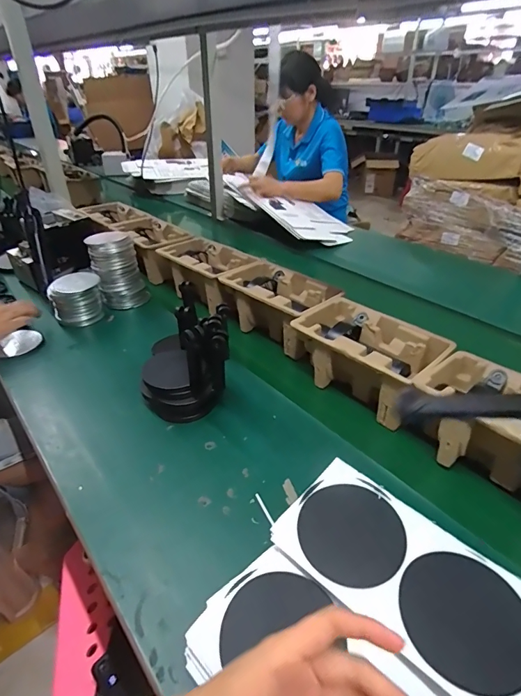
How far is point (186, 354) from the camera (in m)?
0.552
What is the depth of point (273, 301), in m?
0.764
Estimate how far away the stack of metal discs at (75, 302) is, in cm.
84.6
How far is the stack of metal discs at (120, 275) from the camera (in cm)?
90.5
